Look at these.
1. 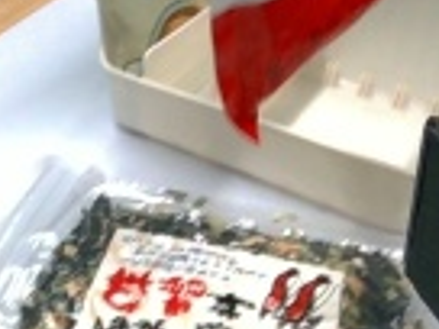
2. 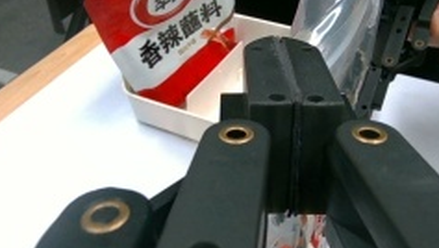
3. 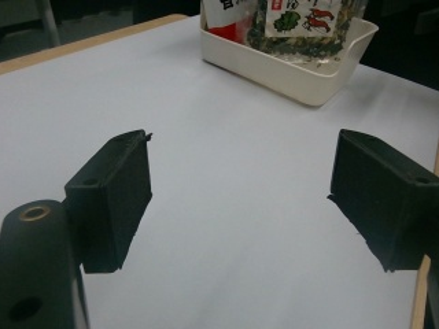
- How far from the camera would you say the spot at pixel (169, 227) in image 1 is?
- 37.7 cm.
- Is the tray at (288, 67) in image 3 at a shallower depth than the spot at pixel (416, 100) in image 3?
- Yes.
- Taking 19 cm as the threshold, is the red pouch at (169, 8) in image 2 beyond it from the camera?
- Yes.
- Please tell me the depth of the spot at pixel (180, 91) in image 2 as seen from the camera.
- 45.4 cm.
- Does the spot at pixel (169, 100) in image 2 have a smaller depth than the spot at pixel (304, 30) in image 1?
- No.
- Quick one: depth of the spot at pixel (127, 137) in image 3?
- 9.9 cm.
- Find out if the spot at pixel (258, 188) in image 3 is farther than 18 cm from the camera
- Yes.
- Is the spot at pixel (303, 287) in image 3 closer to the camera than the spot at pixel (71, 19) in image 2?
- Yes.
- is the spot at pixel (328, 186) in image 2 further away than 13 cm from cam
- No.
